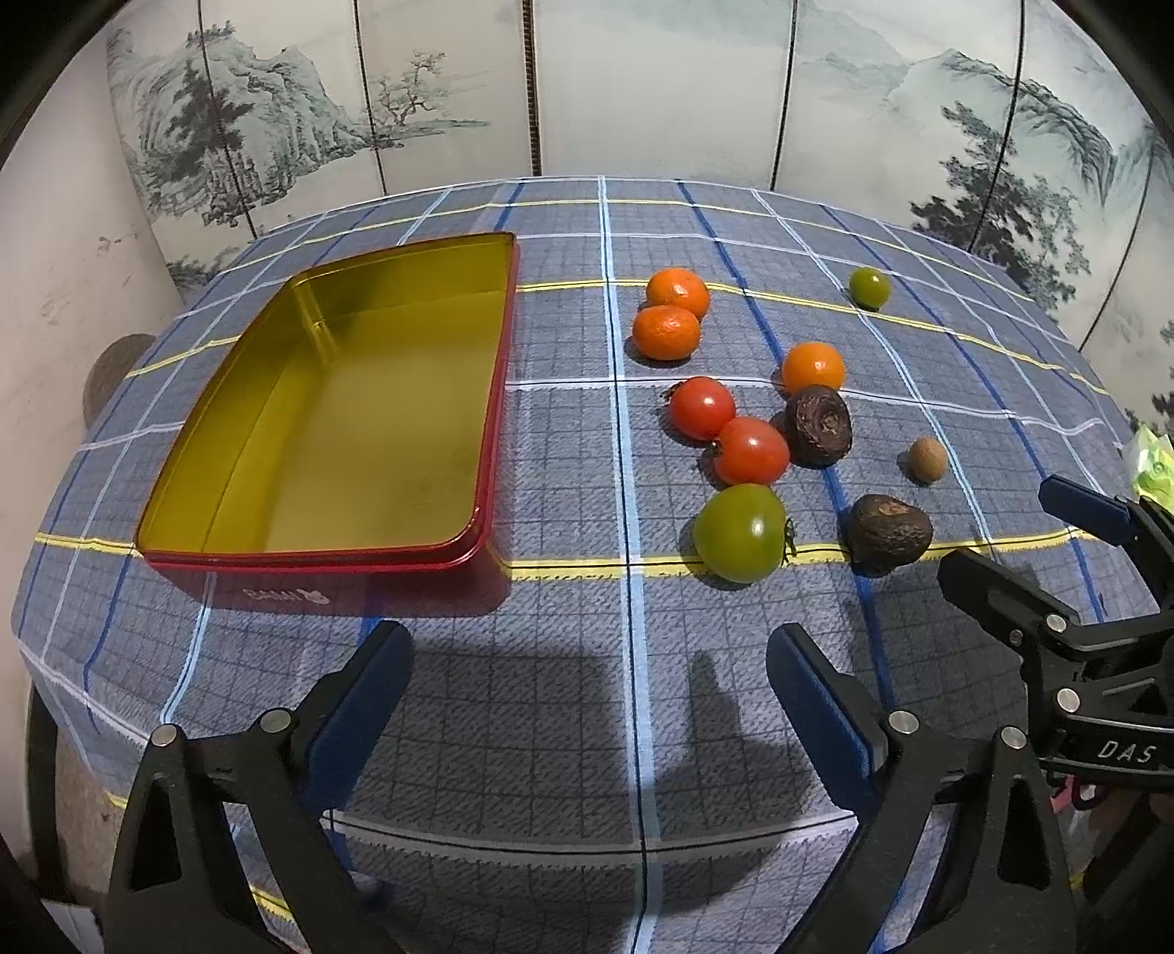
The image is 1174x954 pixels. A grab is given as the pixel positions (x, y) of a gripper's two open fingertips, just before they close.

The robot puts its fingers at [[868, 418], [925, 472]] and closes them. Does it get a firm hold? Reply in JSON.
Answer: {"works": false, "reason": "finger_hits_object"}

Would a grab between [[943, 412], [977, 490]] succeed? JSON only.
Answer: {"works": false, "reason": "misses"}

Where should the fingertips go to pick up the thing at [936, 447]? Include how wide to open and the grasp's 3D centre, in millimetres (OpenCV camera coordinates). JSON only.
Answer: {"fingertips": [[896, 438], [949, 497]], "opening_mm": 46, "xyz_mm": [185, -17, 199]}

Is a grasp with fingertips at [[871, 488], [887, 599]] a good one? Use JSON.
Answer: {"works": true}

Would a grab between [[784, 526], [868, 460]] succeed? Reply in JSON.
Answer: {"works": false, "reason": "misses"}

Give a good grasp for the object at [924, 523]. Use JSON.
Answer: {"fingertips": [[836, 492], [921, 587]]}

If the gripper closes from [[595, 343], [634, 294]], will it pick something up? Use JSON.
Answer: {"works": false, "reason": "misses"}

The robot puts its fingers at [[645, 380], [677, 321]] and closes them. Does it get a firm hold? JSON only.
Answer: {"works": true}

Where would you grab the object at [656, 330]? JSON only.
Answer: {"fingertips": [[617, 374], [703, 324]]}

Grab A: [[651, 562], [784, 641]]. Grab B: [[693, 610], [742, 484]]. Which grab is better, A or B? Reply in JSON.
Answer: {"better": "B", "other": "slips"}

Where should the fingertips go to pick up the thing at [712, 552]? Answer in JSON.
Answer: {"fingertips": [[671, 514], [802, 588]]}

